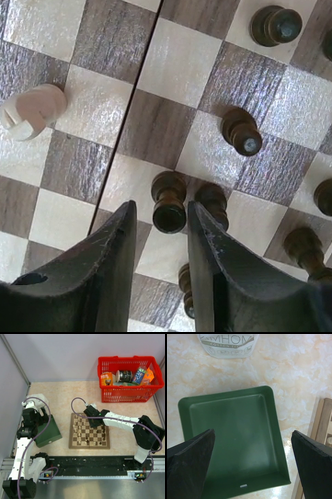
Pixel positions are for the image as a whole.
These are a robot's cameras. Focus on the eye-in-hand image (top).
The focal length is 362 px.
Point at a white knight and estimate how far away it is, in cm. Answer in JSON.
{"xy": [31, 110], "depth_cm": 12.8}
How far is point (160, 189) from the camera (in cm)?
16.1
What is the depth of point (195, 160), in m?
0.17
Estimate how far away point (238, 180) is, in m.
0.17
